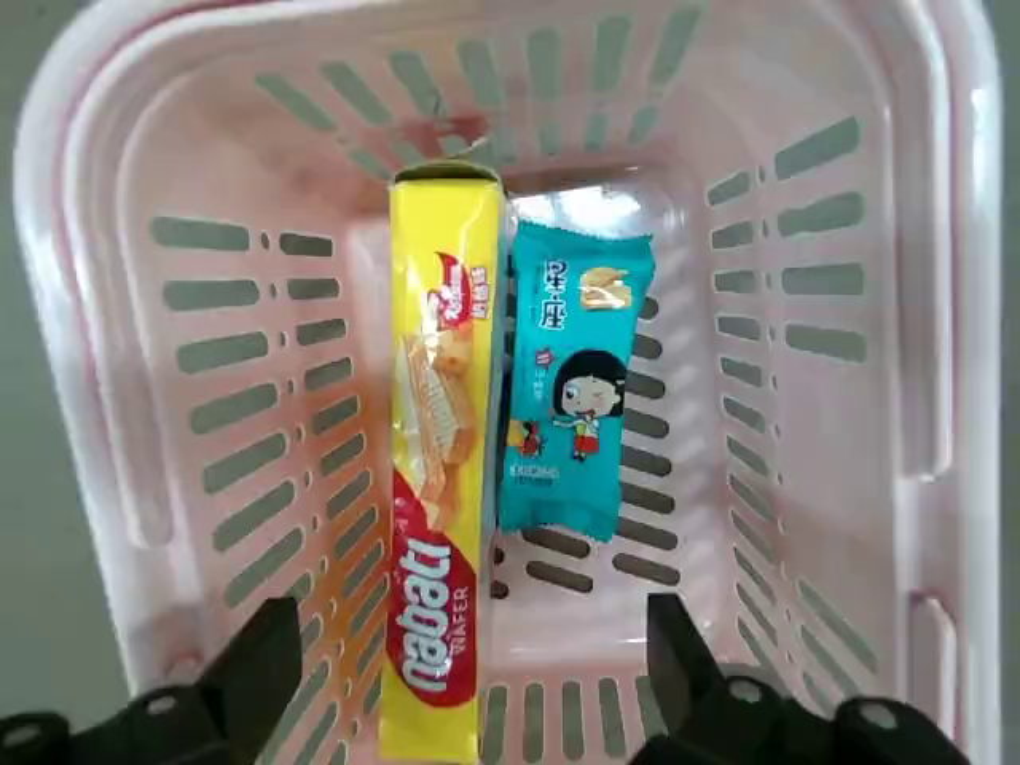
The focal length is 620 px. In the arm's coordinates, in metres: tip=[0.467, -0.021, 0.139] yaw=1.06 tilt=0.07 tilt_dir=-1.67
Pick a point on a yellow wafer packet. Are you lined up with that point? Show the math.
Yellow wafer packet: pixel (434, 526)
Where the gripper would land: (500, 511)
Error right in the image ≈ -0.018 m
Error up in the image ≈ 0.006 m, ignoring height (the point only appears below the landing spot because of the viewpoint)
Image right, in the arm's axes = (cos(yaw), sin(yaw)) = (cos(1.06), sin(1.06)) = (0.489, 0.872)
Image up, in the arm's axes = (-sin(yaw), cos(yaw)) = (-0.872, 0.489)
Move = error right × image right + error up × image up = -0.018 × (0.489, 0.872) + 0.006 × (-0.872, 0.489) = (-0.014, -0.013) m
Goal = tip + move = (0.467, -0.021) + (-0.014, -0.013) = (0.453, -0.034) m
Length of the move = √((-0.014)² + (-0.013)²) = 0.019 m
Lined up (within 0.02 m)? 0.019 < 0.02, so yes
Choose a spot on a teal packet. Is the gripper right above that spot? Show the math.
Teal packet: pixel (566, 408)
Where the gripper would land: (500, 511)
Error right in the image ≈ 0.024 m
Error up in the image ≈ 0.032 m
Image right, in the arm's axes = (cos(yaw), sin(yaw)) = (cos(1.06), sin(1.06)) = (0.489, 0.872)
Image up, in the arm's axes = (-sin(yaw), cos(yaw)) = (-0.872, 0.489)
Move = error right × image right + error up × image up = 0.024 × (0.489, 0.872) + 0.032 × (-0.872, 0.489) = (-0.016, 0.037) m
Goal = tip + move = (0.467, -0.021) + (-0.016, 0.037) = (0.451, 0.016) m
Length of the move = √((-0.016)² + 0.037²) = 0.040 m
Lined up (within 0.02 m)? 0.040 ≥ 0.02, so no
